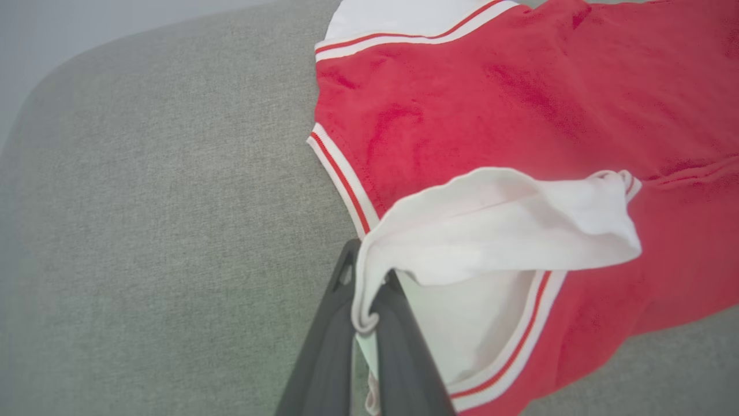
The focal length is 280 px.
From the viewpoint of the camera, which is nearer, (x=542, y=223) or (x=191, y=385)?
(x=542, y=223)

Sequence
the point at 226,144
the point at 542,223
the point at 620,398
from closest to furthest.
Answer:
the point at 542,223
the point at 620,398
the point at 226,144

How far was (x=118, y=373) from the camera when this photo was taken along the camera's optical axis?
0.158 metres

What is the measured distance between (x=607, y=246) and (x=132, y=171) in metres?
0.286

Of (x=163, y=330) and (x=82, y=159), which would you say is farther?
(x=82, y=159)

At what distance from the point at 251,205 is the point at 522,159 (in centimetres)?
17.6

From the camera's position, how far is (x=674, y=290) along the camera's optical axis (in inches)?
5.74

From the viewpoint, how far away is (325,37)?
0.224 metres

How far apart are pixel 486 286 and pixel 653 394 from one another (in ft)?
0.382

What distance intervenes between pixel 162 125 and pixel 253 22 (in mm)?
127

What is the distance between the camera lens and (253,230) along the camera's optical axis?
0.176m

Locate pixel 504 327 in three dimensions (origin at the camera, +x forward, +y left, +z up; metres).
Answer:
(0.137, -0.066, -0.052)

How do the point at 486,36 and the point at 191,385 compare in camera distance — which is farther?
the point at 486,36

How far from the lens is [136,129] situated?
212 mm

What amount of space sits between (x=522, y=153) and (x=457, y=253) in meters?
0.116

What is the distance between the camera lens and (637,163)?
0.544 ft

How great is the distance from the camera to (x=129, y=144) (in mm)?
208

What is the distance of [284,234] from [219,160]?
7.6 cm

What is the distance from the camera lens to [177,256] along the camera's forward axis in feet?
0.575

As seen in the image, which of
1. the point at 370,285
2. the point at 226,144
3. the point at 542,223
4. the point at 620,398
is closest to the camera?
the point at 370,285

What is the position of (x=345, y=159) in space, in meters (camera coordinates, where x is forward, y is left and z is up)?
(0.180, 0.016, 0.040)

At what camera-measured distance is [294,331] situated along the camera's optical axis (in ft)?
0.518

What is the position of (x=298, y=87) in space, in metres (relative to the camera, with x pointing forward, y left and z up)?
(0.212, 0.055, 0.102)
